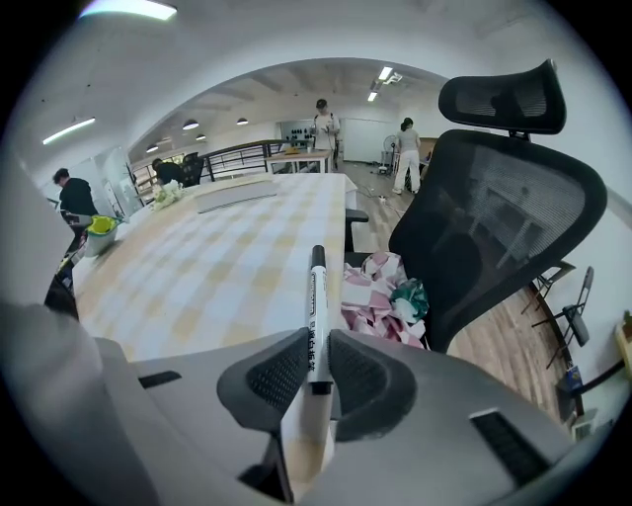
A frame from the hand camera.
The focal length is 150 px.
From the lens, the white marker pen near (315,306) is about 12.5 cm away.
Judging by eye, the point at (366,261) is 57.4 cm from the camera.
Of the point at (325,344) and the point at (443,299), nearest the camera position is the point at (325,344).
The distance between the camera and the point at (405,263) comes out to 53.0 cm.
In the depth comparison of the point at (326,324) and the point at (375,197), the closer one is the point at (326,324).
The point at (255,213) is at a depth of 28.9 cm.
